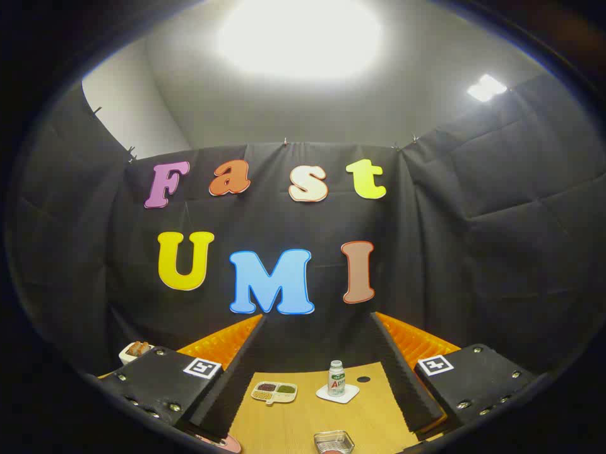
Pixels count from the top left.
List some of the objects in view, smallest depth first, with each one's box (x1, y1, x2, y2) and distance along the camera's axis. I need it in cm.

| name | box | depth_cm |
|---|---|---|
| white bottle | [328, 360, 345, 397] | 52.6 |
| colorful letter cutout | [157, 231, 215, 291] | 76.9 |
| colorful letter cutout | [230, 249, 314, 315] | 82.9 |
| colorful letter cutout | [145, 161, 190, 209] | 83.7 |
| colorful letter cutout | [341, 241, 375, 304] | 90.2 |
| colorful letter cutout | [209, 160, 251, 196] | 91.1 |
| colorful letter cutout | [288, 165, 328, 202] | 96.0 |
| colorful letter cutout | [346, 159, 386, 199] | 103.6 |

